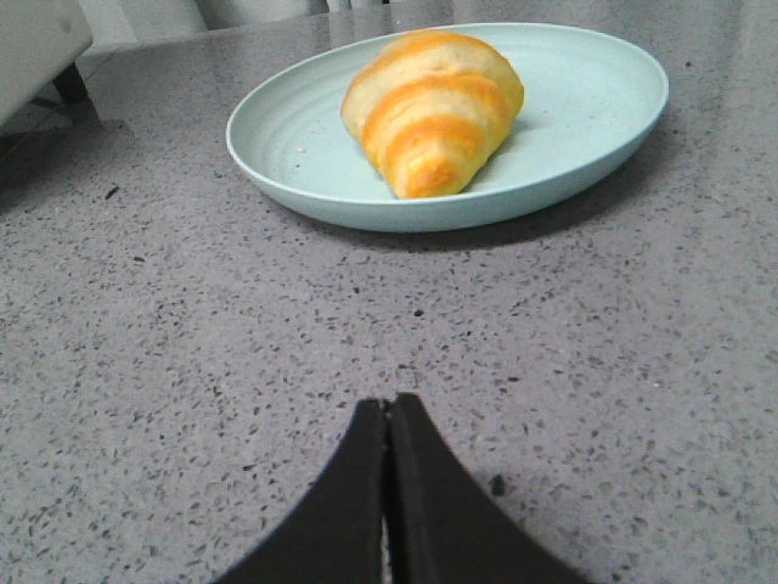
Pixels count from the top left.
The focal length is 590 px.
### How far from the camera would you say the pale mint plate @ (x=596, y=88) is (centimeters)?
30.4 cm

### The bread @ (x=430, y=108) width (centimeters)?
7.3 cm

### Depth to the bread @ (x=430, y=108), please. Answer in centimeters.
24.3 cm

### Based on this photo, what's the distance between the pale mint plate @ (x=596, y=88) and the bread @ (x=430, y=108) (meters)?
0.110 m

